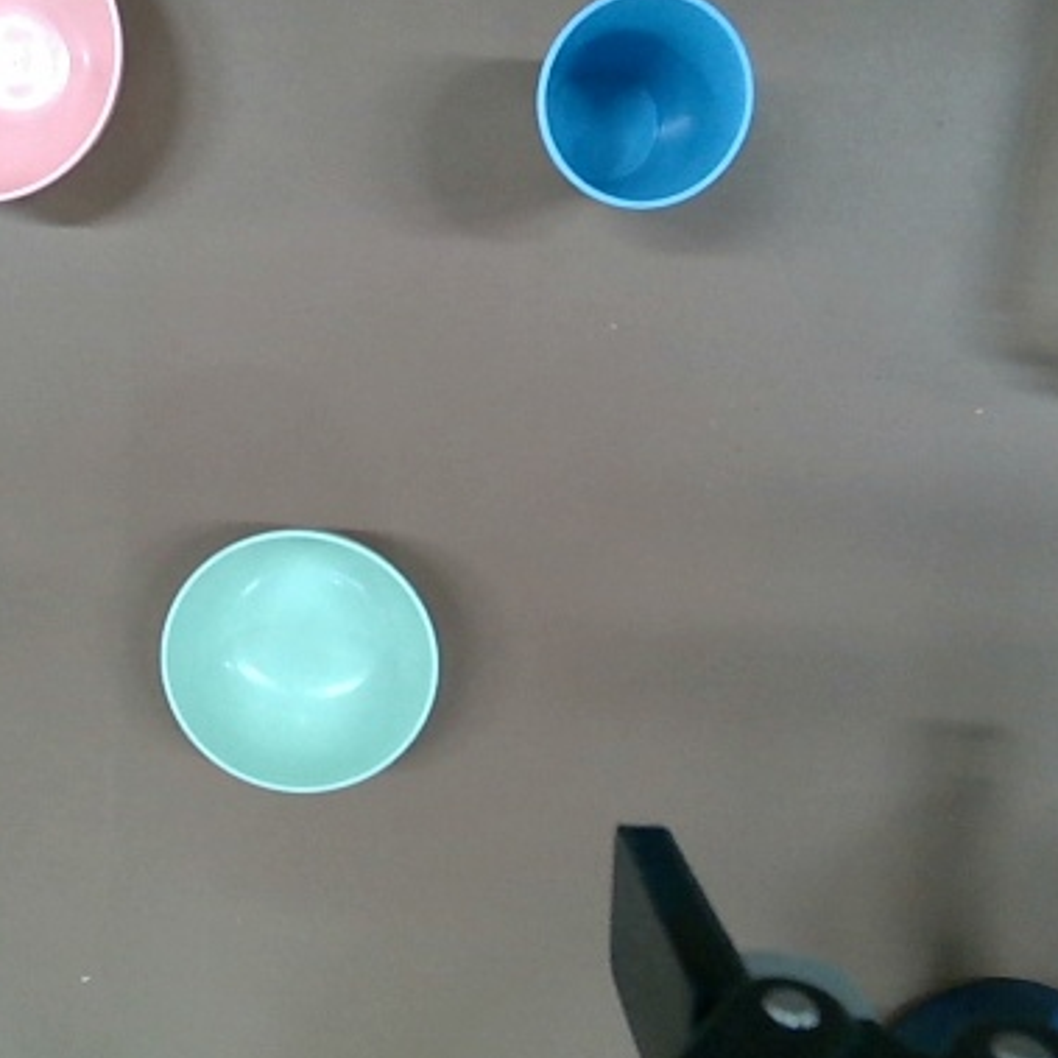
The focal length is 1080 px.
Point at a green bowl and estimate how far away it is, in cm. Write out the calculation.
Pixel: (300, 649)
Endpoints: (163, 661), (436, 661)
Span in the image = 436 - 163 = 273 px
Physical span ≈ 14.0 cm
Distance from the camera = focal length * physical span / span in the image = 1080 * 14.0 / 273 = 55.4 cm
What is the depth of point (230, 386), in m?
0.56
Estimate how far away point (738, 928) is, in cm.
60.7
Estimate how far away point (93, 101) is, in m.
0.50
